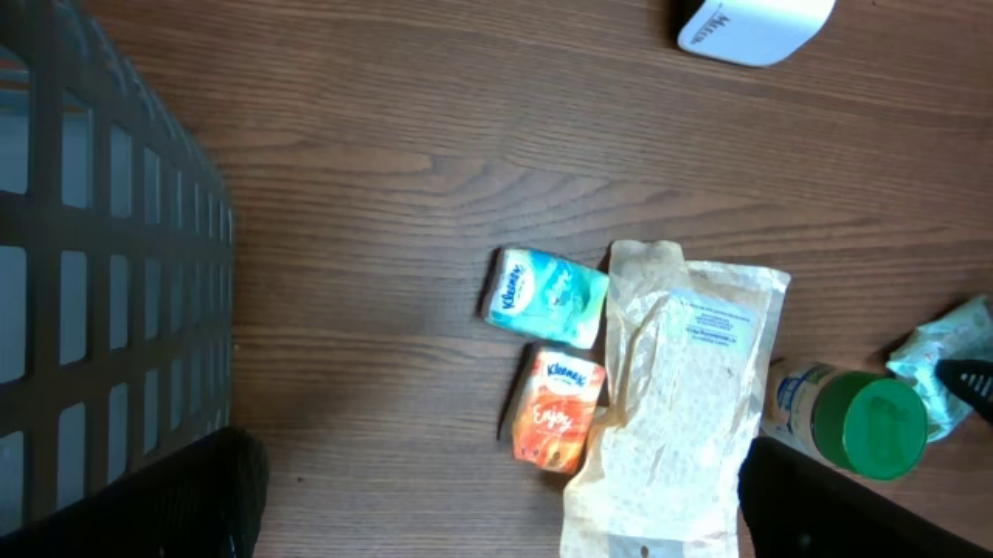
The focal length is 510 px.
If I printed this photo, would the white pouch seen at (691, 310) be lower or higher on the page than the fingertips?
higher
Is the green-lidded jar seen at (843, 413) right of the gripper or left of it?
right
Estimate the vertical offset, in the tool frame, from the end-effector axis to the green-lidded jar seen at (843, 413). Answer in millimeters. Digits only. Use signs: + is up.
-141
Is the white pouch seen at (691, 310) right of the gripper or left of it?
right
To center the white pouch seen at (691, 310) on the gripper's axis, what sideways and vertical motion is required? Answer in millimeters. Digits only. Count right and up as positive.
129, -95
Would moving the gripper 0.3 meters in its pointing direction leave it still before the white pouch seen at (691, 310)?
no
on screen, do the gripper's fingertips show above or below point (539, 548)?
above
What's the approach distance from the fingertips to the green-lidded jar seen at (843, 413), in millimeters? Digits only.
175
